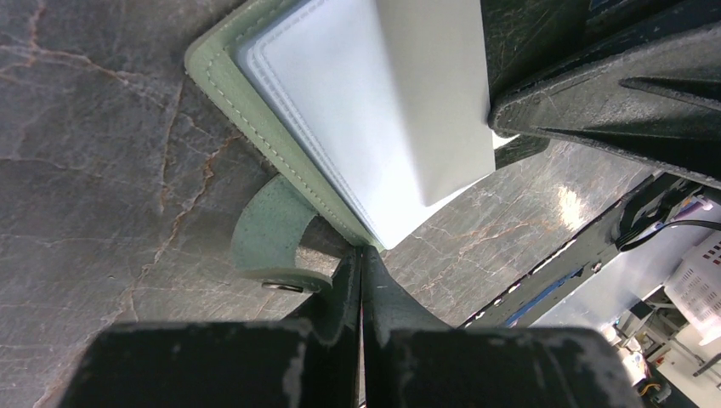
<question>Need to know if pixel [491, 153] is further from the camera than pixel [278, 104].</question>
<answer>yes</answer>
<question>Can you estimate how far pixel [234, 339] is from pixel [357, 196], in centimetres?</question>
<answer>8.3 cm</answer>
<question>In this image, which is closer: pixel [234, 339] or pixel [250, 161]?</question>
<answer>pixel [234, 339]</answer>
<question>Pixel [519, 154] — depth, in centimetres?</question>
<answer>14.0 cm</answer>
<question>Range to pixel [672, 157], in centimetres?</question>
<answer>10.9 cm</answer>
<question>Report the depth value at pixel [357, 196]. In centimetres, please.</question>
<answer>11.4 cm</answer>
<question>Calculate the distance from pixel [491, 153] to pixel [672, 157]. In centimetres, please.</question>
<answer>5.2 cm</answer>
